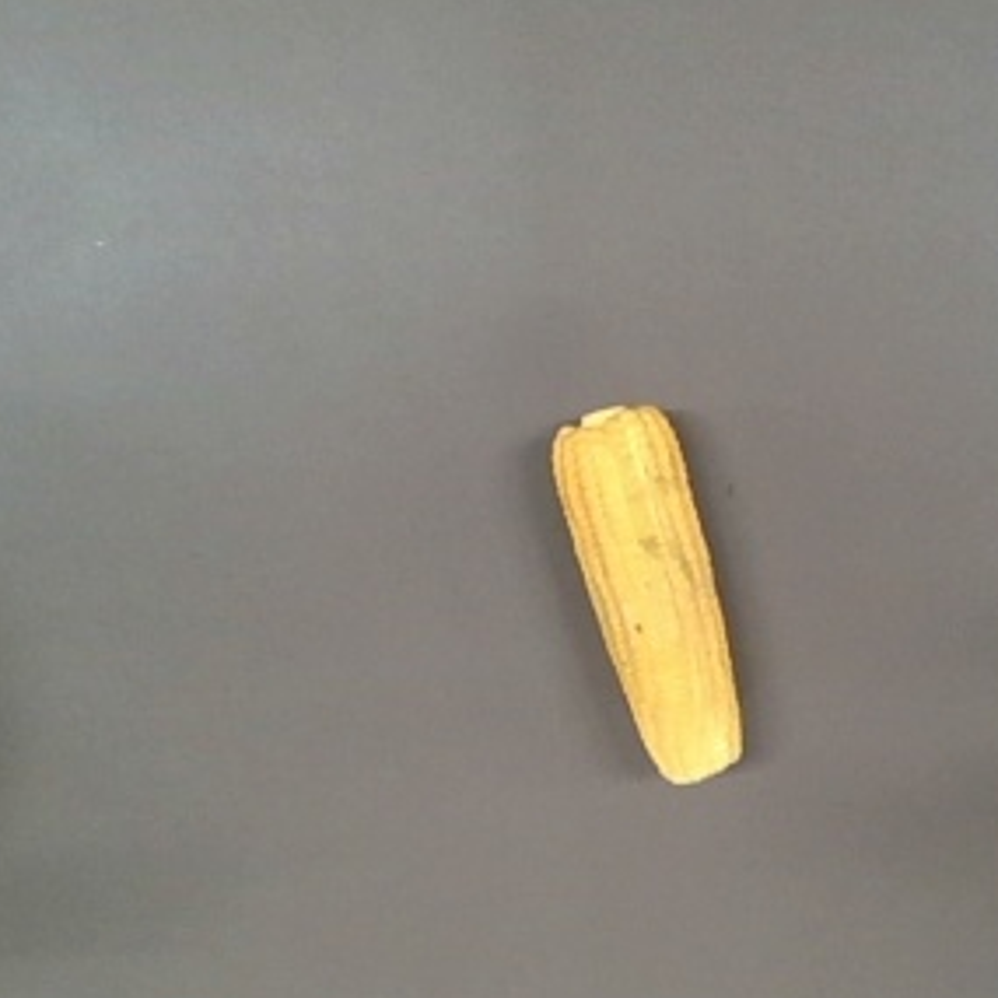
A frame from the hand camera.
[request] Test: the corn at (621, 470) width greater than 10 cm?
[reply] nope
